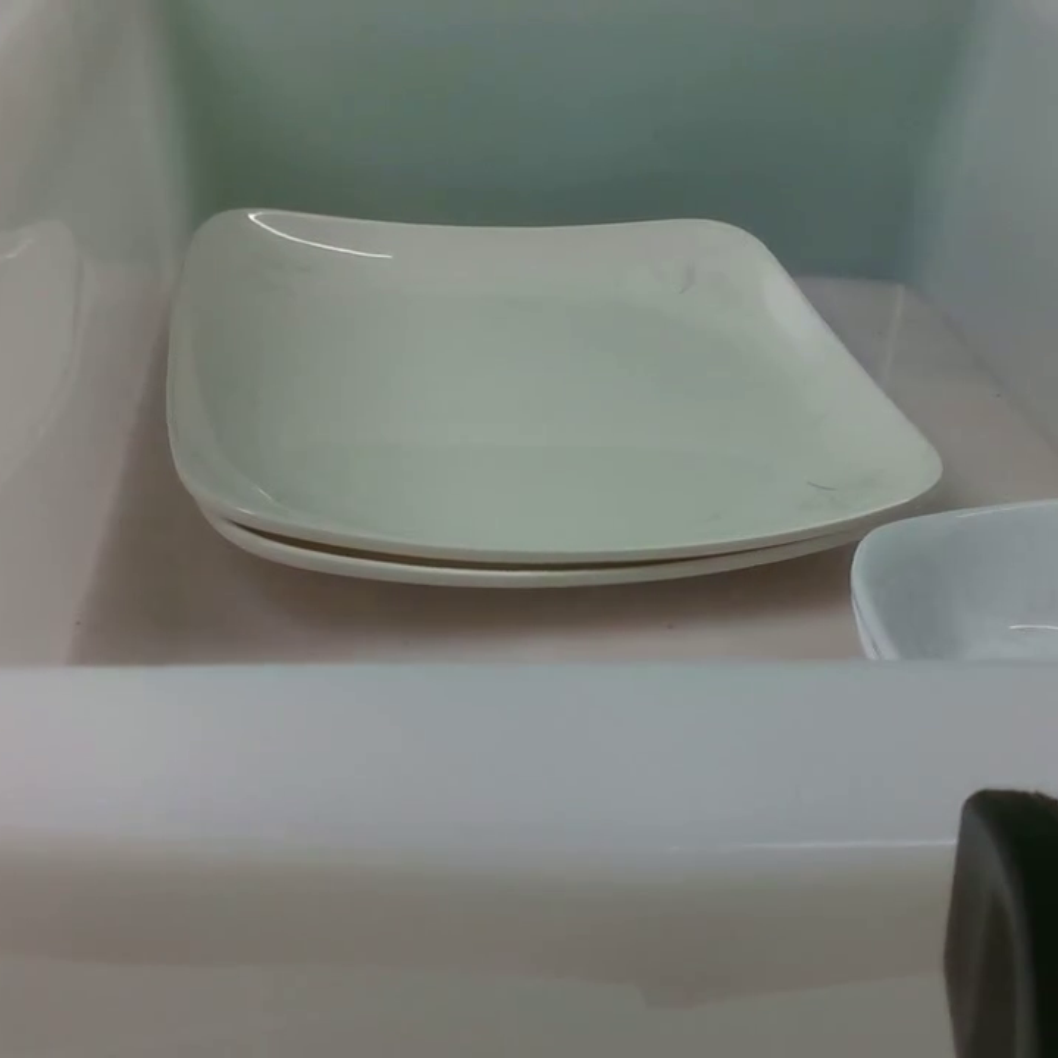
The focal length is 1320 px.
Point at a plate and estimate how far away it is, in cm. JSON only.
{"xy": [470, 394], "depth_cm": 47.7}
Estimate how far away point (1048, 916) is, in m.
0.098
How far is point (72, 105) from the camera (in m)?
0.410
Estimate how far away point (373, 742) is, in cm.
13.4
